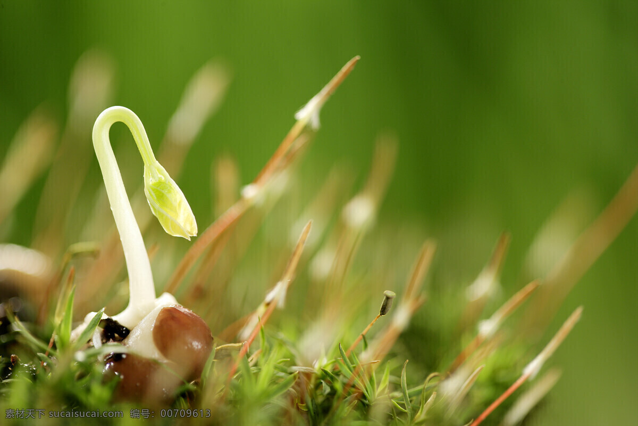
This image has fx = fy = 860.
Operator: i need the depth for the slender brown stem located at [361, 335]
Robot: About 10.4 cm
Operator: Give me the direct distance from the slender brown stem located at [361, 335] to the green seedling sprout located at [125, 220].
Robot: About 3.1 cm
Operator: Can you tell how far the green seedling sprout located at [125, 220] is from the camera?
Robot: About 10.2 cm
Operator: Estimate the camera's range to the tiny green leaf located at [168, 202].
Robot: About 10.3 cm
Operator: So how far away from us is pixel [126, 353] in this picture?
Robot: About 9.5 cm
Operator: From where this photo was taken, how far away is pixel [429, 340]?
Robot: About 15.4 cm
